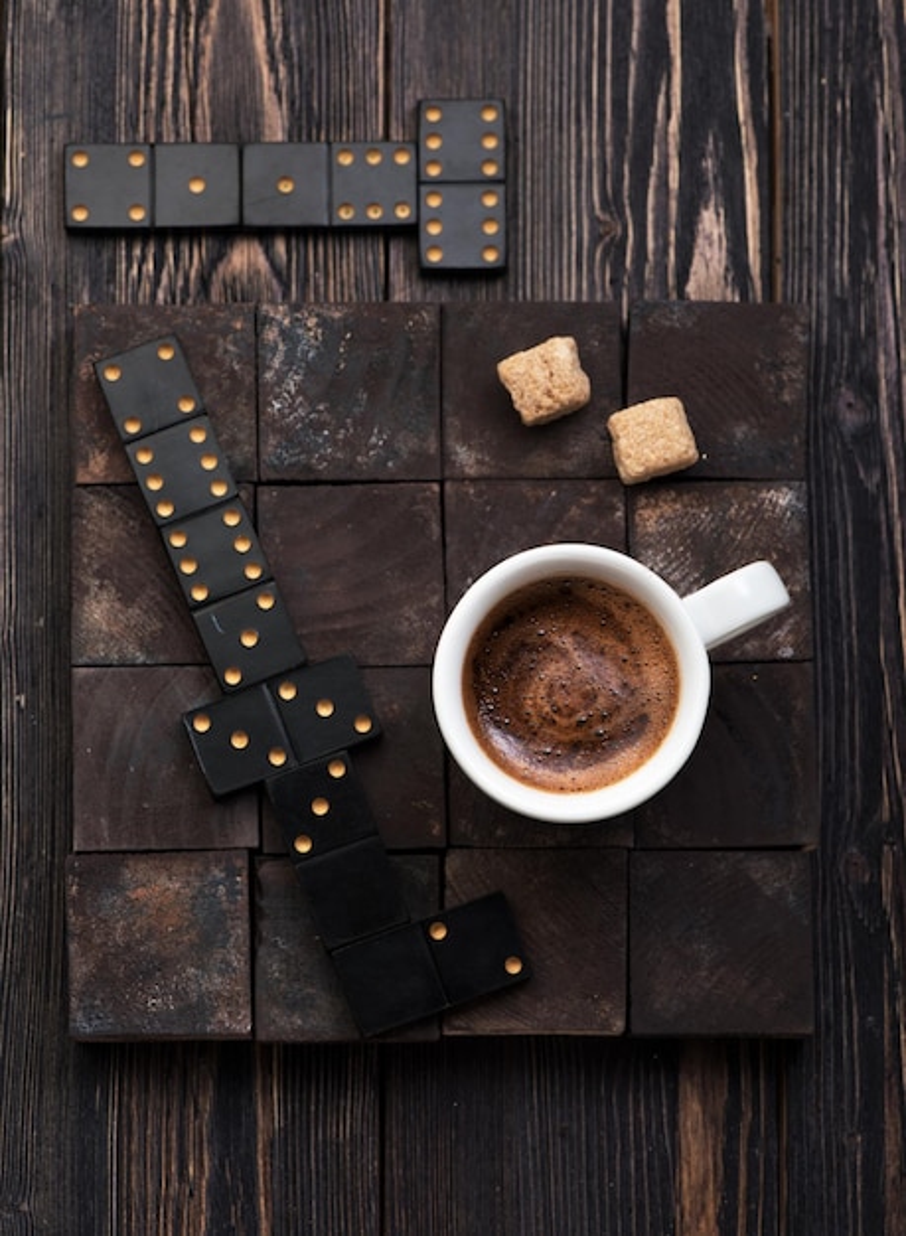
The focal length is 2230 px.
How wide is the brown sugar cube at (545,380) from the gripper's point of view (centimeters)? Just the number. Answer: 2.1
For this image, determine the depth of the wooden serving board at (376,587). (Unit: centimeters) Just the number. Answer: 63.6
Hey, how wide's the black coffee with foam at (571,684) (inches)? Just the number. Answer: 2.3
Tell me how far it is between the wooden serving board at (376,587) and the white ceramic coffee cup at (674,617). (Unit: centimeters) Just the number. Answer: 9.0
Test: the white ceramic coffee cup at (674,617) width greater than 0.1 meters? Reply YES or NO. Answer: NO
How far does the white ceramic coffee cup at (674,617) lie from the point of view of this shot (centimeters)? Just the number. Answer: 59.8
